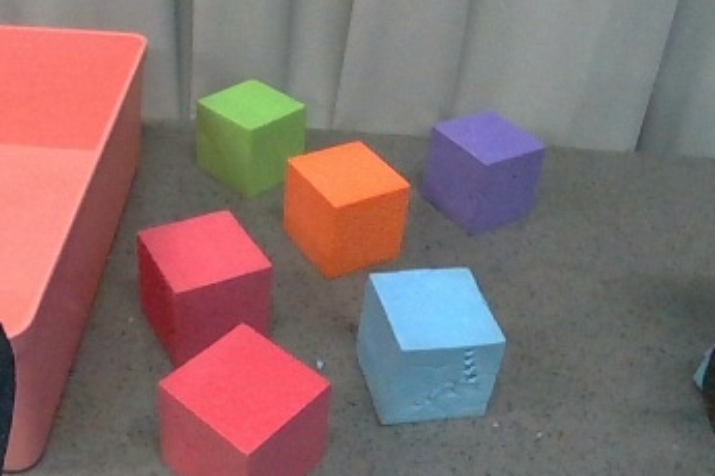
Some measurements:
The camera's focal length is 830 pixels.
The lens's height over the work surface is 343 mm.
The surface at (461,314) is 57 mm above the work surface.
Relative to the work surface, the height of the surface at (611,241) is 0 mm.
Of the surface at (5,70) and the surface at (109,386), the surface at (5,70) is higher.
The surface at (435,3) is 125 mm above the work surface.
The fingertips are 272 mm off the work surface.
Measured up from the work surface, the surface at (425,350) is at 56 mm.
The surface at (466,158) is 53 mm above the work surface.
